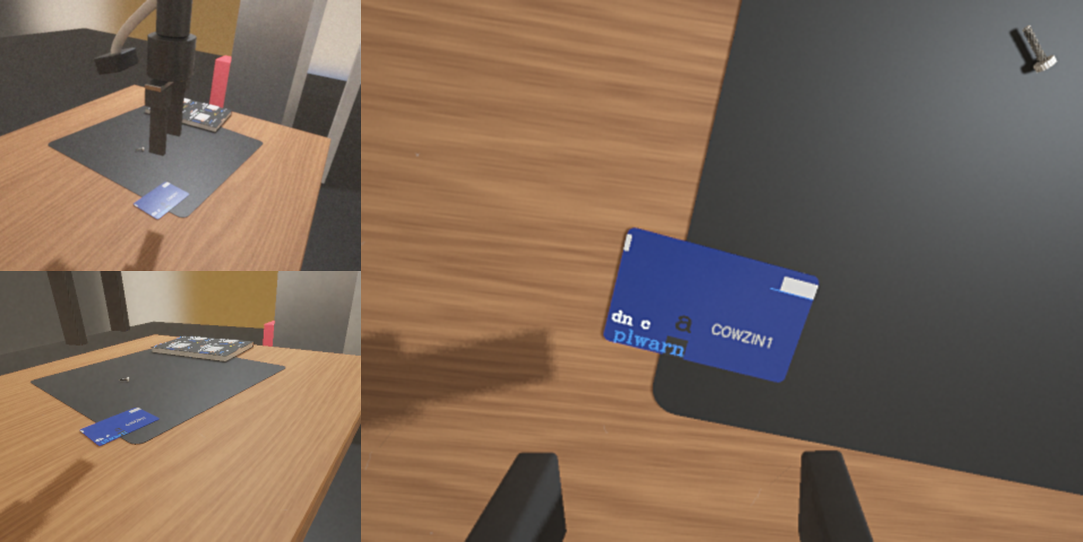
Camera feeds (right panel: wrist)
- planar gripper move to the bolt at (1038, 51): Right: 5.1 inches, up: 4.2 inches
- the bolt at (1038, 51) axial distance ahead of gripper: 4.4 inches
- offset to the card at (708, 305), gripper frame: Right: 0.1 inches, up: 0.2 inches, forward: 4.4 inches
